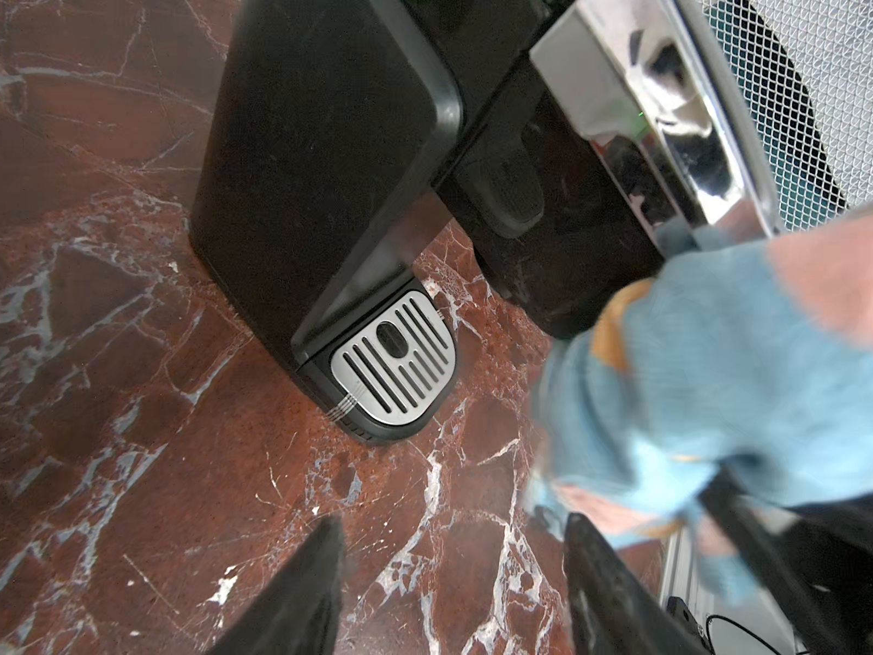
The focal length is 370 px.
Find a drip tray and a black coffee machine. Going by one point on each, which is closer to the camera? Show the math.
Drip tray: pixel (393, 367), depth: about 25.9 cm
Black coffee machine: pixel (563, 114), depth: about 10.0 cm
Compare the depths: 10.0 < 25.9
Closer: black coffee machine
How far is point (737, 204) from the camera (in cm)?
9.5
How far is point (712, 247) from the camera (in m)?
0.099
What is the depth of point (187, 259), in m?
0.223
